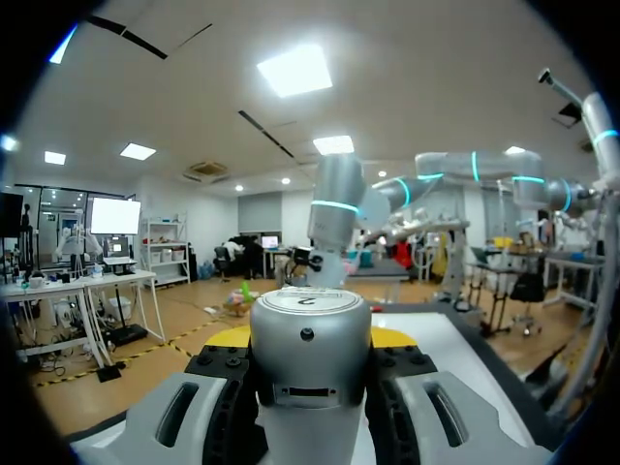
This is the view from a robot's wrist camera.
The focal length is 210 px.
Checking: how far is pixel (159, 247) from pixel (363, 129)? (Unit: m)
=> 4.71
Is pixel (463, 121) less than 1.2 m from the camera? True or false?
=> False
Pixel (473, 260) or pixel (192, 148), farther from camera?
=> pixel (192, 148)
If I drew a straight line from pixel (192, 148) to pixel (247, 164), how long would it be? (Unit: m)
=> 1.27
